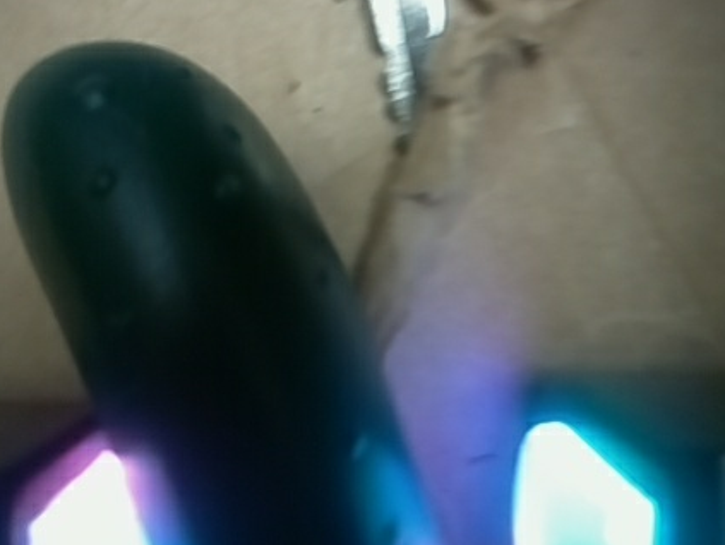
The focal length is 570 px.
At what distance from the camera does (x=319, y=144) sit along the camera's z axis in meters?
0.06

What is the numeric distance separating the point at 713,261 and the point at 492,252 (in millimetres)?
26

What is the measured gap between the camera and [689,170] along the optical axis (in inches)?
2.54

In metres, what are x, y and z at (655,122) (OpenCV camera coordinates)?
(0.033, -0.017, 0.063)

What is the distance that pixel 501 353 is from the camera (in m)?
0.07

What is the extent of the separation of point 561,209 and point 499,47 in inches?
0.76

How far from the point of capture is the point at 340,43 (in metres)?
0.06

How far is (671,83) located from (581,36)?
0.01 metres

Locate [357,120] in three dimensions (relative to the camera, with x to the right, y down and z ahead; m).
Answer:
(0.000, -0.016, 0.060)

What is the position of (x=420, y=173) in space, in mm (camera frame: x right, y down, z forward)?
(6, -11, 62)

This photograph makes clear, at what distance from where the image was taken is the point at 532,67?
6.1 cm

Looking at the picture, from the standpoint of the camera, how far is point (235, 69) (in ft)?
0.19

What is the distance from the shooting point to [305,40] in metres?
0.06

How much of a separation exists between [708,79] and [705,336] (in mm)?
30

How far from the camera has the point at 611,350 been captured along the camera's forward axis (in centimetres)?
6.8

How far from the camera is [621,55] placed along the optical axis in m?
0.06

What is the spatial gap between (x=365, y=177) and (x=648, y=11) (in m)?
0.04
